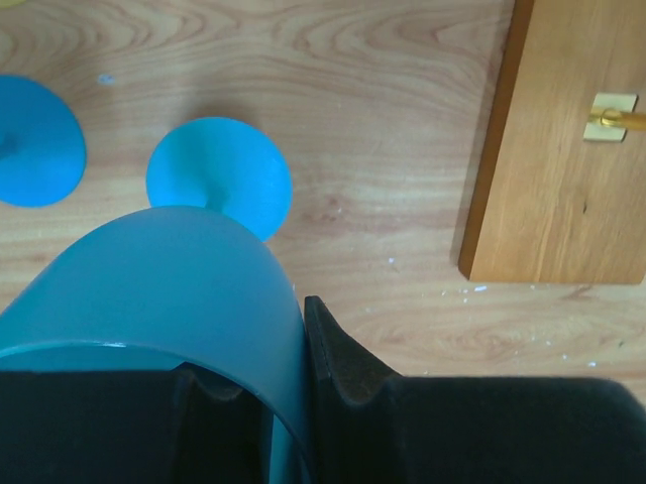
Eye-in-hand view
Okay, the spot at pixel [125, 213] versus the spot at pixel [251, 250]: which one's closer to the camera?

the spot at pixel [251, 250]

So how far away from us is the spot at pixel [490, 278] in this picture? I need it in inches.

11 inches

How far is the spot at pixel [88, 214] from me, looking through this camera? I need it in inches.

10 inches

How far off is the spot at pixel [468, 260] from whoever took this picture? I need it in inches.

11 inches

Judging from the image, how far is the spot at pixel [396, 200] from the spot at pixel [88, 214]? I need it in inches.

8 inches

